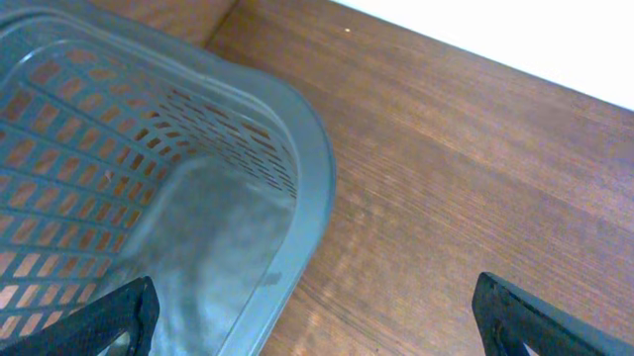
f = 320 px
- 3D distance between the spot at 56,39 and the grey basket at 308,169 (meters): 0.235
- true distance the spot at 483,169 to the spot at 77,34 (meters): 0.450
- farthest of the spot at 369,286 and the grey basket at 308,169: spot at 369,286
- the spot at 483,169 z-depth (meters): 0.428
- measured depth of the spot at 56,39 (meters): 0.243
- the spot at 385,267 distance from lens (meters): 0.414
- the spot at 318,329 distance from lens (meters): 0.408
